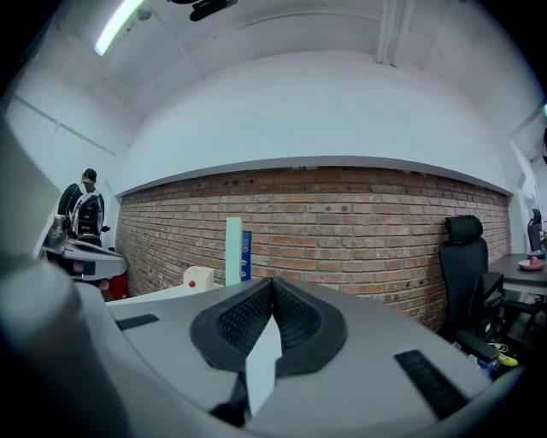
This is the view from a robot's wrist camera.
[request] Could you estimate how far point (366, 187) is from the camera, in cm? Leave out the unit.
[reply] 61.4
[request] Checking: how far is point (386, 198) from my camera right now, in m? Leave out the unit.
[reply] 0.577
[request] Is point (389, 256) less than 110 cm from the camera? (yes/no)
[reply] Yes
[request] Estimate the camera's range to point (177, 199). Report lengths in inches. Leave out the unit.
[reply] 36.5
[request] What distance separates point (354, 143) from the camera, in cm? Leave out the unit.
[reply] 52.6
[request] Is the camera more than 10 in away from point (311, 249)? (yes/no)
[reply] Yes
